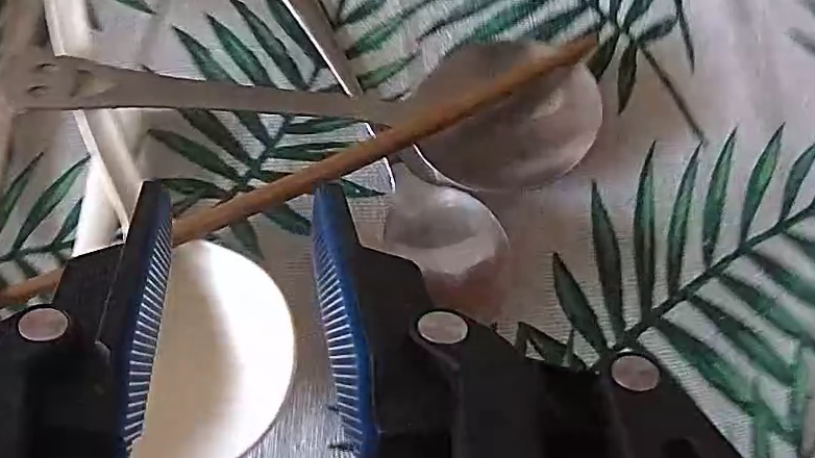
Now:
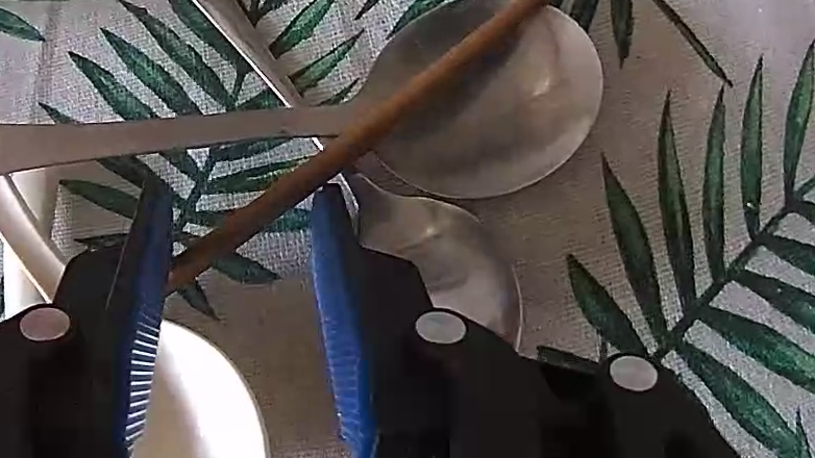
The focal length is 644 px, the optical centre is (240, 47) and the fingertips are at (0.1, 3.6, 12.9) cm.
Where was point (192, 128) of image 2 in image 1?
[274, 98]
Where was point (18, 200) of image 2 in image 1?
[116, 130]
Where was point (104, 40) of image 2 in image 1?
[206, 21]
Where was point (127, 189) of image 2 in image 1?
[201, 144]
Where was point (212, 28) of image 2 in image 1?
[298, 28]
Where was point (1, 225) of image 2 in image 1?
[98, 147]
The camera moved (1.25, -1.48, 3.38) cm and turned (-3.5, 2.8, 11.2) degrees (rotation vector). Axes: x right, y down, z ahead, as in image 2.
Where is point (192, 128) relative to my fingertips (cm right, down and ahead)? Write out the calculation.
Same point in image 1: (274, 98)
Lens distortion: small
Without the rotation = (274, 98) rotated by (3.5, -2.8, -11.2) degrees = (248, 54)
Disparity in y = 54 - 128 = -74 px
Pixels from centre = 54 - 47 = 7 px
Depth = (focal length * move down - pixels from centre * move ahead) / disparity = (644 * (-1.48) - 7 * 3.38) / (-74) = (-953.12 - 23.66) / (-74) = -976.78 / (-74) = 13.2 cm
Right of the camera = (x - centre x) * depth / focal length = (192 - 240) * 13.2 / 644 = -1.0 cm
Down from the camera = (y - centre y) * depth / focal length = (128 - 47) * 13.2 / 644 = 1.7 cm
Offset = (right, down, depth) - fingertips = (-1.0, 1.7, 13.2) - (0.1, 3.6, 12.9) = (-1.1, -1.9, 0.3) cm
Would closing now pinch that exact spot? no
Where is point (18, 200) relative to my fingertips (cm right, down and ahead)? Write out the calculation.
Same point in image 1: (116, 130)
Lens distortion: too large to triangulate
Depth: about 13.9 cm
Right of the camera: about -5.1 cm
Down from the camera: about 3.5 cm
Offset = (right, down, depth) - fingertips = (-5.1, 3.5, 13.9) - (0.1, 3.6, 12.9) = (-5.2, -0.1, 1.0) cm
Would closing now pinch that exact spot? no
